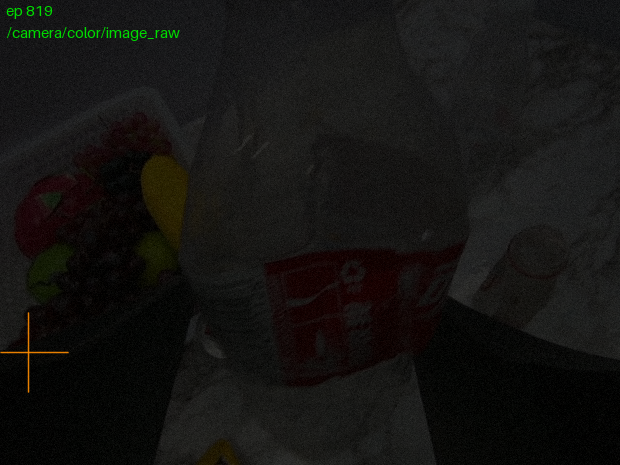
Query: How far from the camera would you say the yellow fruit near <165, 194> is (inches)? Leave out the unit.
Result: 15.4
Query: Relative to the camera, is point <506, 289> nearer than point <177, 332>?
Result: nope
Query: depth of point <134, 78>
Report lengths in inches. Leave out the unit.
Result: 20.1
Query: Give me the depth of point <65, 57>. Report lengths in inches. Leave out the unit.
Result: 17.5
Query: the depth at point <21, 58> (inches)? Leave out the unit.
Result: 16.5
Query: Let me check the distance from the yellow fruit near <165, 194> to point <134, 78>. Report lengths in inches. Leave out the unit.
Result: 8.9
